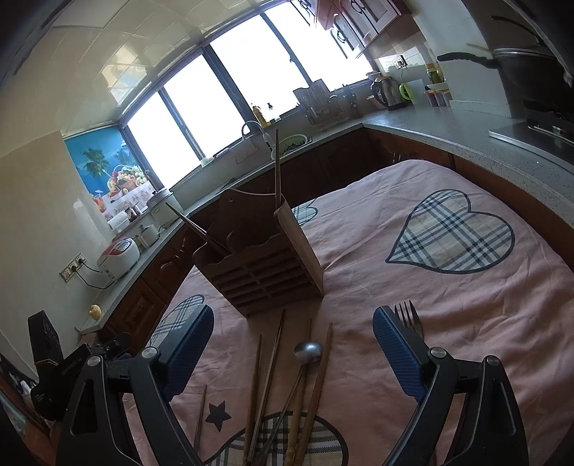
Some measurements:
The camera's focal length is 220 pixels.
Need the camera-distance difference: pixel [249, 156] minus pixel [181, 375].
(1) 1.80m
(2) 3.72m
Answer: (1)
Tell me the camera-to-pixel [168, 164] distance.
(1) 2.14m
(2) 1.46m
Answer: (1)
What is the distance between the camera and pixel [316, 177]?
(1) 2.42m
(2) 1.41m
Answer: (2)
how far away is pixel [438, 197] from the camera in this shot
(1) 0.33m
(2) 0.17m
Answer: (1)
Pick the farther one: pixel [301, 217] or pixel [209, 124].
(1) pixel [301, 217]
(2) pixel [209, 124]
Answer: (2)
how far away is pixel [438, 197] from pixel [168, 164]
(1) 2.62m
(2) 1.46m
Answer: (1)
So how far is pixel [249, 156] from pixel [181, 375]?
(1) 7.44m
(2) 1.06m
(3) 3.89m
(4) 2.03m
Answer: (4)
